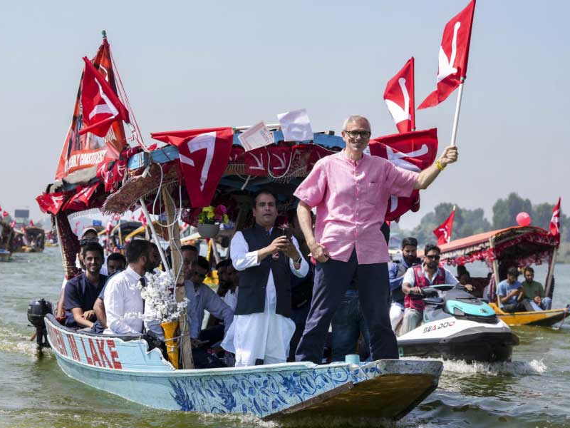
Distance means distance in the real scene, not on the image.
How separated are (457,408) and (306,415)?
255 cm

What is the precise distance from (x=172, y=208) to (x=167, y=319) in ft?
3.39

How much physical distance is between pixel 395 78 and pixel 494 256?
10080mm

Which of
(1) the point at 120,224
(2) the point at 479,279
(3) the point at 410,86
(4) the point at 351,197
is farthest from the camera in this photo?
(1) the point at 120,224

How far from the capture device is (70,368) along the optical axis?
375 inches

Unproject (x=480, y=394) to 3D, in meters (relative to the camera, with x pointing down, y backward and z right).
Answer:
(2.13, -9.40, 2.30)

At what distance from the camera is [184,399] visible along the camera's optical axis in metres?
7.18

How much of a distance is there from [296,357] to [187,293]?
1.99 m

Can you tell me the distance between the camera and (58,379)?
9890 millimetres

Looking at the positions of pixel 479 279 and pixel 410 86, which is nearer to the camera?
pixel 410 86

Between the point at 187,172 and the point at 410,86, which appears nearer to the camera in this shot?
the point at 187,172

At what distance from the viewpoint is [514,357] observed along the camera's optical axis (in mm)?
13430

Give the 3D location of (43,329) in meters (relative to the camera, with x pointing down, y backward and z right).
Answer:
(1.64, -11.36, -3.43)

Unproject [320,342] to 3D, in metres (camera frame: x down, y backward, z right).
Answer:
(1.02, -6.40, 0.29)

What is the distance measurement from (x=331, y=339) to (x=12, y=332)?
8.81 meters

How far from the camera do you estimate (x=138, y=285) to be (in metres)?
7.78

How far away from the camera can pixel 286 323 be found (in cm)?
698

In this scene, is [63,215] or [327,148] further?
[63,215]

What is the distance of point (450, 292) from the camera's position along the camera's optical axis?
10.7 meters

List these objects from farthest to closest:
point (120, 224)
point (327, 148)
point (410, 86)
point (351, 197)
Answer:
1. point (120, 224)
2. point (410, 86)
3. point (327, 148)
4. point (351, 197)

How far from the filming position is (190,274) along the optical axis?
849cm

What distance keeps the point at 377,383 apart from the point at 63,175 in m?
5.62

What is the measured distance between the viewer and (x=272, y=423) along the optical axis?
6.70 metres
